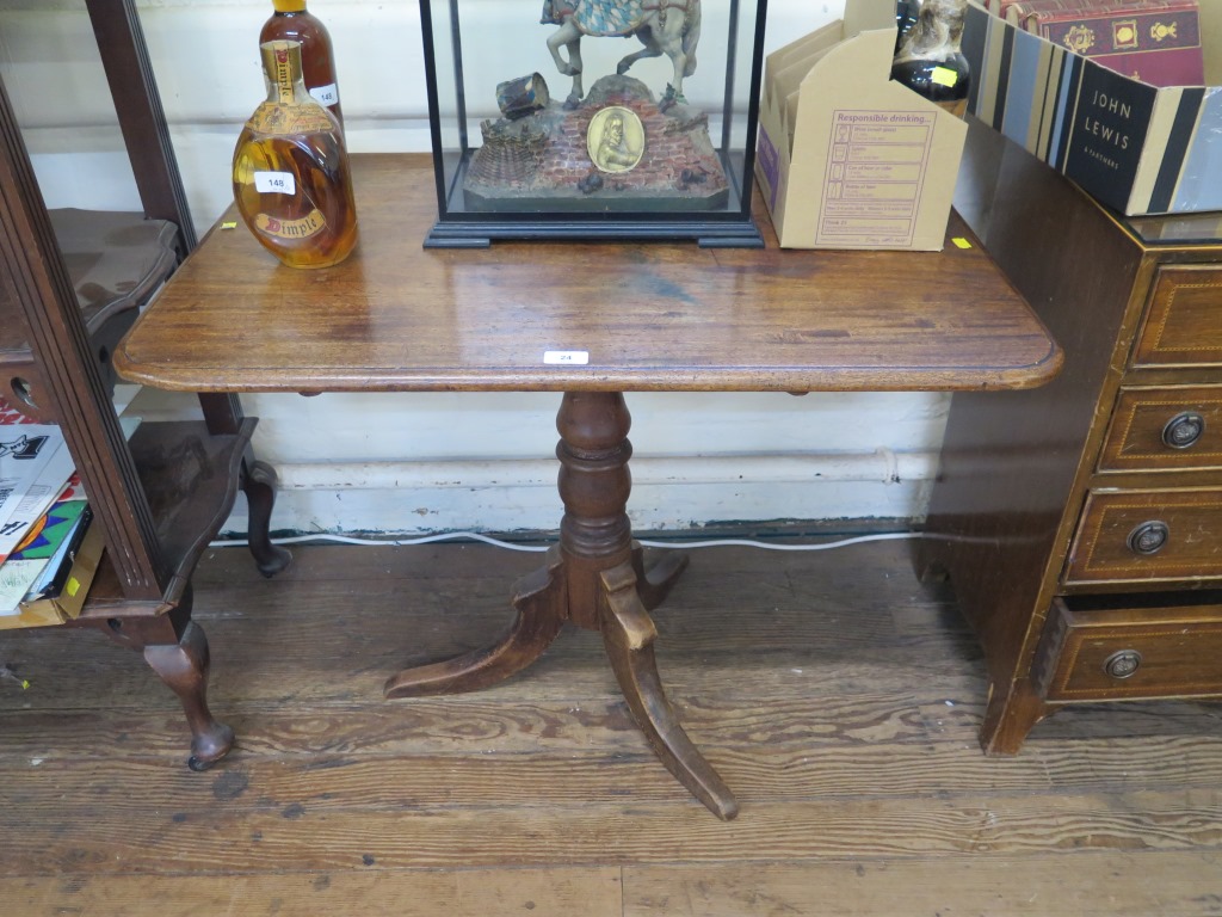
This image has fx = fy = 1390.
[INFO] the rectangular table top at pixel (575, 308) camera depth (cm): 136.4
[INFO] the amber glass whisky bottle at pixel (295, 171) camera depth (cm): 138.4
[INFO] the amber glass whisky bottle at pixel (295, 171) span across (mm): 114
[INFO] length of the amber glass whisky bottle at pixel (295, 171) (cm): 22.8
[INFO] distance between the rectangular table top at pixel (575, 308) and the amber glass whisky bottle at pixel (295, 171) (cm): 31.2
